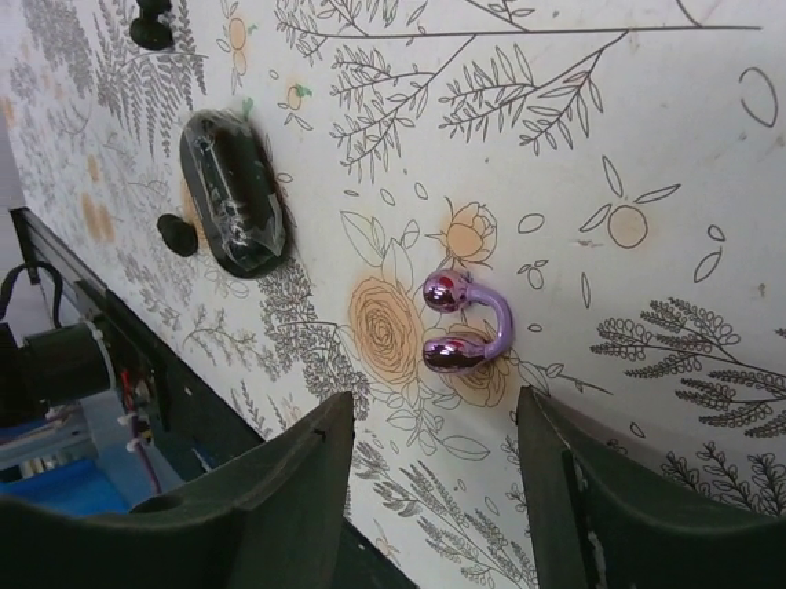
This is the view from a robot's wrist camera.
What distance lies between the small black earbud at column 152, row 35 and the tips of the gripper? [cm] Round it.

Approx. 22 centimeters.

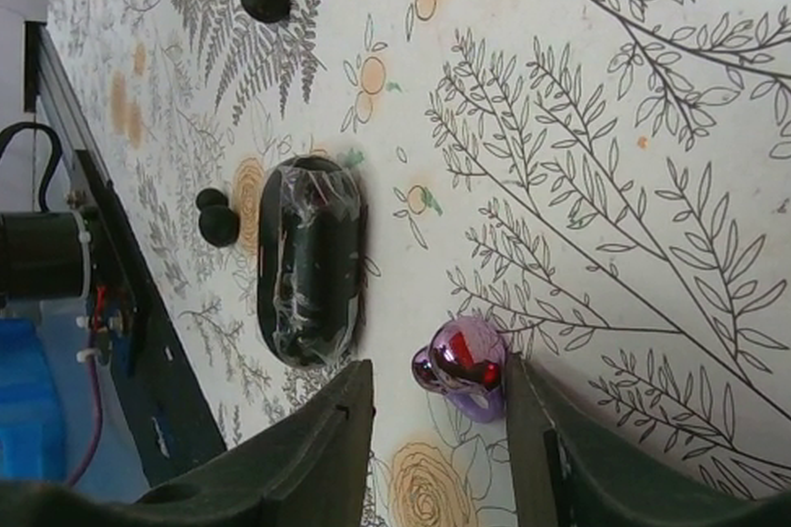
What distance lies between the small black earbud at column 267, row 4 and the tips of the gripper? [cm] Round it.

Approx. 15 centimeters.

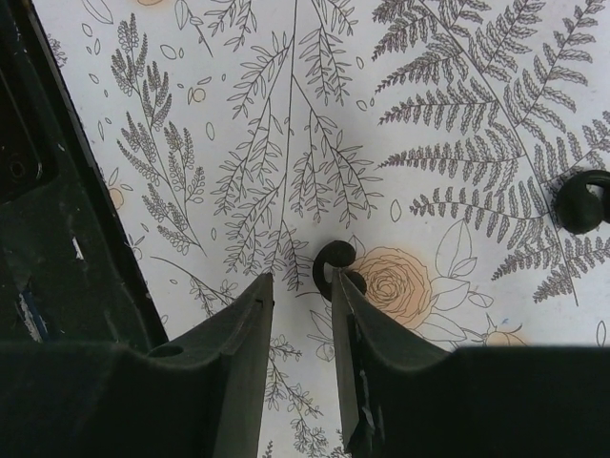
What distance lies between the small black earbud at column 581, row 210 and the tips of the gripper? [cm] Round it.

Approx. 11 centimeters.

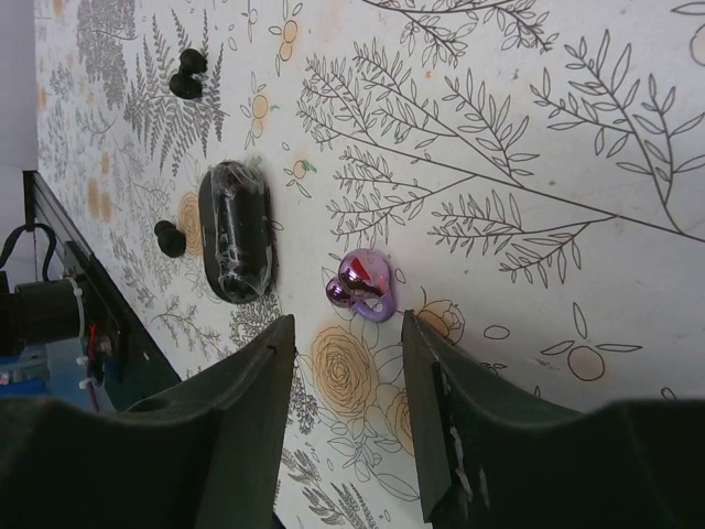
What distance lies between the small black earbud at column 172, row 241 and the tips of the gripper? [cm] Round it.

Approx. 17 centimeters.

